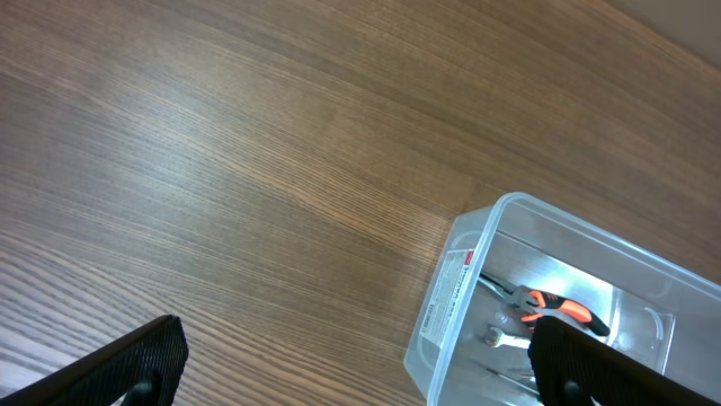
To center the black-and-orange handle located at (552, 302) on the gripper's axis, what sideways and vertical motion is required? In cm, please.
It's 19.3 centimetres to the right and 17.8 centimetres down.
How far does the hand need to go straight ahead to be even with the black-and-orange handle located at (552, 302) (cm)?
Looks like 21.6 centimetres.
